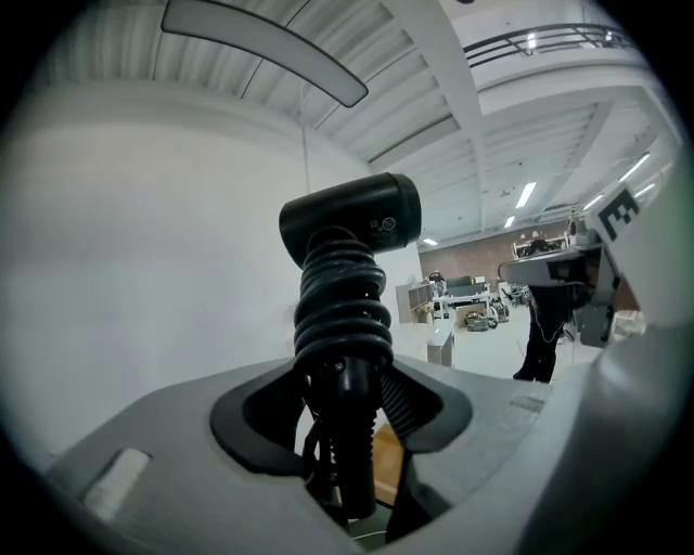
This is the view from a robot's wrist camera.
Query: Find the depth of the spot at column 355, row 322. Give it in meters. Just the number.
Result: 0.094
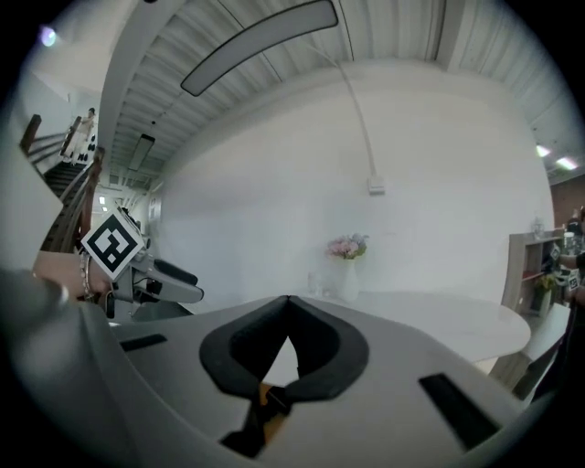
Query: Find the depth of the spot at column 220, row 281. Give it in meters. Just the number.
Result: 1.146
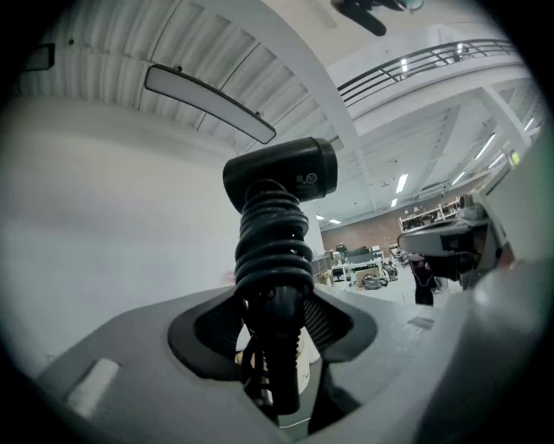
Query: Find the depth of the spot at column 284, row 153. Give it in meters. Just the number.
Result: 0.123
